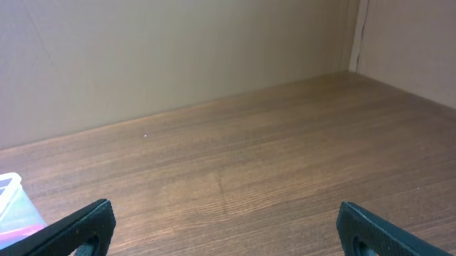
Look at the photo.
Before grasping the container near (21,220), what lateral and vertical alignment move is needed? Reply in plain English. Jog 252mm left and 150mm down.
Along the gripper's pointing direction, would the container lie beyond a 60mm advance? yes
